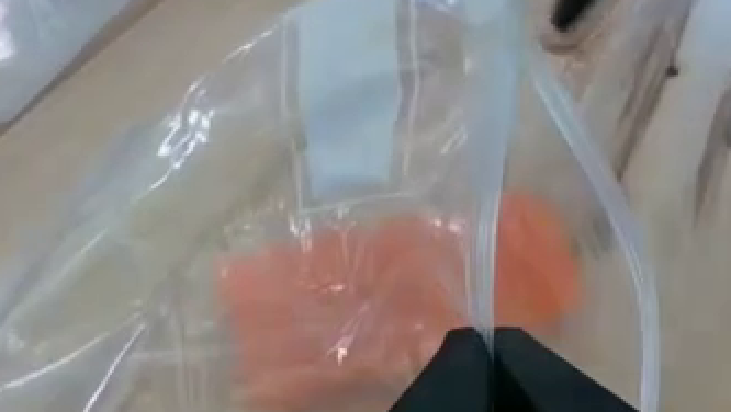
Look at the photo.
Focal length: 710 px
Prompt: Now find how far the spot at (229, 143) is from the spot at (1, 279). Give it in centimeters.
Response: 10.1 centimeters

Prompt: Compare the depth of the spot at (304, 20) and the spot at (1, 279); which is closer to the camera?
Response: the spot at (1, 279)

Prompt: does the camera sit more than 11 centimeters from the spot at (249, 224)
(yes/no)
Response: yes

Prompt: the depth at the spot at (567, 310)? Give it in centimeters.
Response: 24.8 centimeters

